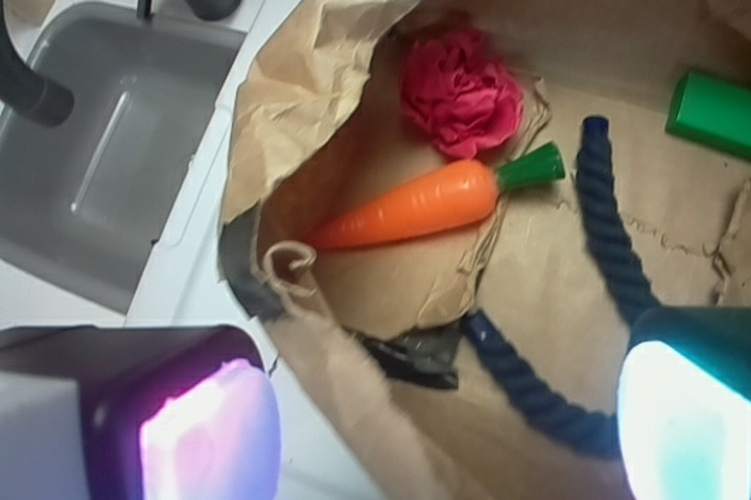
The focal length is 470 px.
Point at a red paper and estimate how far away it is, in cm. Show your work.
Location: (460, 95)
Endpoints: (417, 38), (495, 147)
Size in pixels = √((495 − 417)² + (147 − 38)²) = 134 px
Physical size ≈ 6.0 cm
Distance from the camera = focal length × physical size ÷ size in pixels = 470 × 6.0 ÷ 134 = 21.0 cm
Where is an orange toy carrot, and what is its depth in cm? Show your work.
Location: (417, 205)
Endpoints: (311, 239), (563, 163)
Size in pixels = √((563 − 311)² + (239 − 163)²) = 263 px
Physical size ≈ 12.3 cm
Distance from the camera = focal length × physical size ÷ size in pixels = 470 × 12.3 ÷ 263 = 22.0 cm
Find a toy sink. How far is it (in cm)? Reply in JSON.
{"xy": [106, 147], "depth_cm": 33.7}
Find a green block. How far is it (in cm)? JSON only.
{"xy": [736, 117], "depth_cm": 21.8}
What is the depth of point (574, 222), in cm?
22.3
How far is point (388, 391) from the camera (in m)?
0.10
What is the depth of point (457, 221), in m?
0.21
